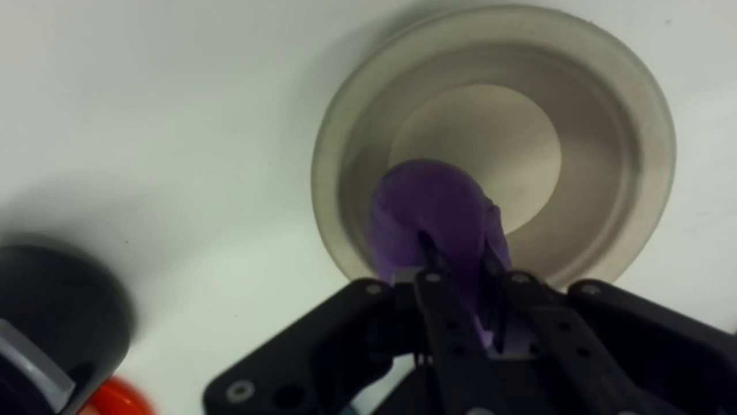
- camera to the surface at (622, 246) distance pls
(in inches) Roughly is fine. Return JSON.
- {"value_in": 7}
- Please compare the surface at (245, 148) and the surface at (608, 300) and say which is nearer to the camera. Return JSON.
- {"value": "surface at (608, 300)"}
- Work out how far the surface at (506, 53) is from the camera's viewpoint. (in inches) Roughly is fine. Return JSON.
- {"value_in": 7}
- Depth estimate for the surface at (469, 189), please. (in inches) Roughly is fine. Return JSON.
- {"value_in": 6}
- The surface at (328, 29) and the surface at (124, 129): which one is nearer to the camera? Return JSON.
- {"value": "surface at (328, 29)"}
